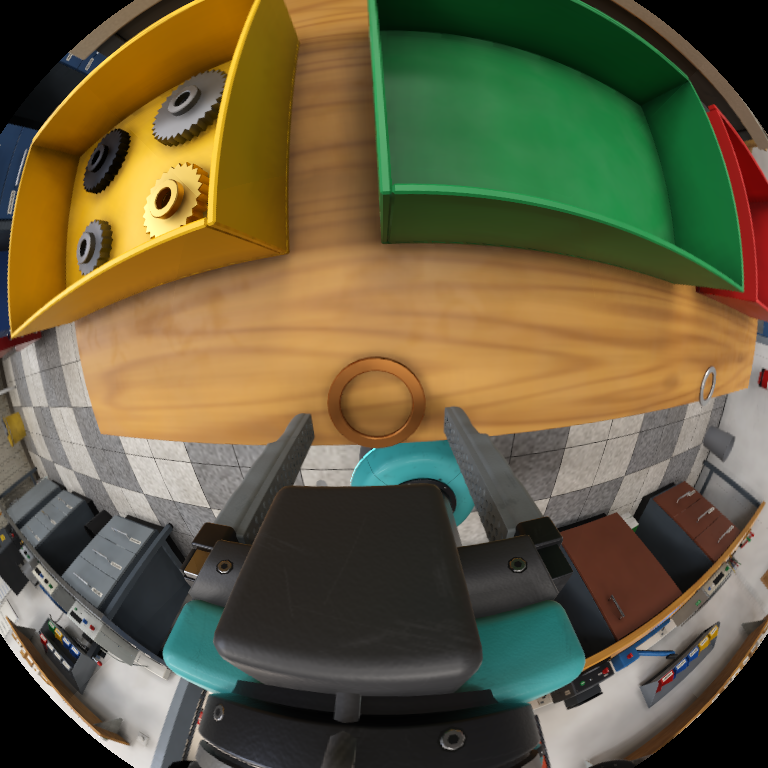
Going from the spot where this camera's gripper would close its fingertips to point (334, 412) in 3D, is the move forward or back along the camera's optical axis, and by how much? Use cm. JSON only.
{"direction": "forward", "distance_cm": 2.3}

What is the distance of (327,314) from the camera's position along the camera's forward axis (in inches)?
6.82

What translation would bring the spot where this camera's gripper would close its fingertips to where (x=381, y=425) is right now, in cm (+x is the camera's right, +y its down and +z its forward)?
(0.2, 0.6, 3.0)

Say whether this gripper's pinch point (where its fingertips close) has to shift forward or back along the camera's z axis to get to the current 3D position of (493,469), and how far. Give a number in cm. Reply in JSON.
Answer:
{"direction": "back", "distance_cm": 6.9}

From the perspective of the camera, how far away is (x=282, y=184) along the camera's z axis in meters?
0.134

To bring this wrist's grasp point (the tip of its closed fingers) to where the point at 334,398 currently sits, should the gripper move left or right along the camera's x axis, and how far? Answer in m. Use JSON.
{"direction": "left", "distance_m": 0.030}

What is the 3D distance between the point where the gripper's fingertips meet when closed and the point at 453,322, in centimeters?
8.2

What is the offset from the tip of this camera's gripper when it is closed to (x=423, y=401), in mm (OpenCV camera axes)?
(31, -12, 21)

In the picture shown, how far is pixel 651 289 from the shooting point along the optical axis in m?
0.161

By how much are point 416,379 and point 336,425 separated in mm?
65

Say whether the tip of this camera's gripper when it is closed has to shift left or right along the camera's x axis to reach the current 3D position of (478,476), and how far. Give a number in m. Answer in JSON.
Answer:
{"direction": "right", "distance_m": 0.041}

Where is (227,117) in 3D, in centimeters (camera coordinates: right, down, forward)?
(-6.4, -10.9, 6.1)

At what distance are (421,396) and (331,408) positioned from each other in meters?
0.063

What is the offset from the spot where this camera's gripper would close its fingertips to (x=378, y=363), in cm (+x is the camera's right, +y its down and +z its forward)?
(0.0, -3.7, 1.2)

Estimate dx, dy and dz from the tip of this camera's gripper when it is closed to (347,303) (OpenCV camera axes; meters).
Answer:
(-0.020, -0.076, 0.004)

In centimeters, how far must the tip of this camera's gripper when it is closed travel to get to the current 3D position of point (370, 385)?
3.2

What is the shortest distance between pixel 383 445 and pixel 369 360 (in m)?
0.064

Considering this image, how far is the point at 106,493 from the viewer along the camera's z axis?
123.6 cm

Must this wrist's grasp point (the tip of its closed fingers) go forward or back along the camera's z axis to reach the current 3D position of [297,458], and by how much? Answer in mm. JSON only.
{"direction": "back", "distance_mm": 34}

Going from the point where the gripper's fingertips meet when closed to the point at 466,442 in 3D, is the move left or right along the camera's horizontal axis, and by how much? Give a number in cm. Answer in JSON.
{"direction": "right", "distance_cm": 4.2}
